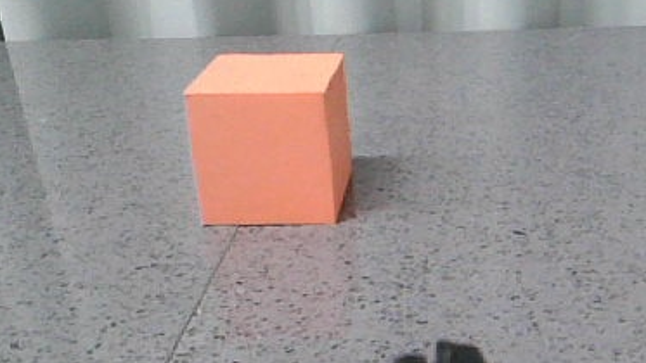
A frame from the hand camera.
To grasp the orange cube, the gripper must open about 0.074 m.
